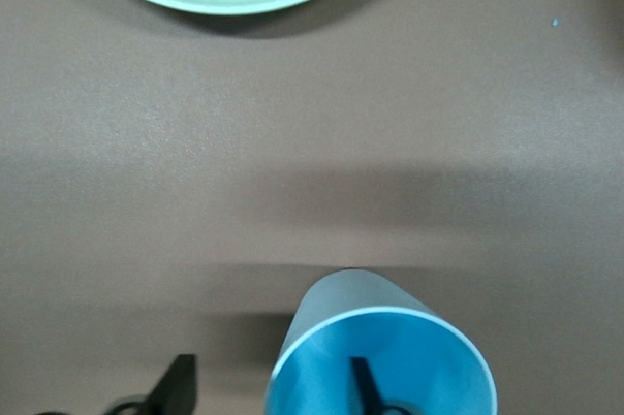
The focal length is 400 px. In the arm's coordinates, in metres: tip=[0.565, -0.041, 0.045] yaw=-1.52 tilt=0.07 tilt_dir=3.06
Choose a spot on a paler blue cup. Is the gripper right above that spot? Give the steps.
Paler blue cup: pixel (353, 313)
Going straight down, the gripper lands at: (271, 388)
Gap right in the image ≈ 0.030 m
Gap up in the image ≈ 0.043 m
Image right, in the arm's axes = (cos(yaw), sin(yaw)) = (cos(-1.52), sin(-1.52)) = (0.051, -0.999)
Image up, in the arm's axes = (-sin(yaw), cos(yaw)) = (0.999, 0.051)
Move = gap right × image right + gap up × image up = 0.030 × (0.051, -0.999) + 0.043 × (0.999, 0.051) = (0.044, -0.028) m
Goal = tip + move = (0.565, -0.041) + (0.044, -0.028) = (0.609, -0.069) m
Distance to move = √(0.044² + (-0.028)²) = 0.052 m
Lined up (within 0.02 m)? 0.052 ≥ 0.02, so no
